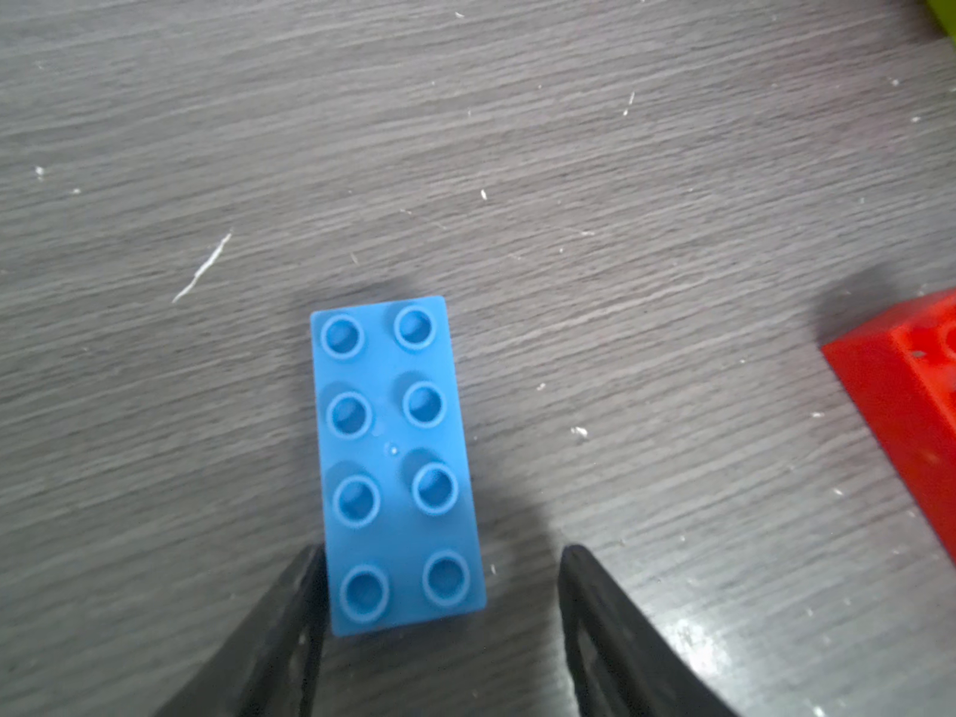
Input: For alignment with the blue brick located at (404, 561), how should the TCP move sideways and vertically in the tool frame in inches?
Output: left 0.3, up 0.7
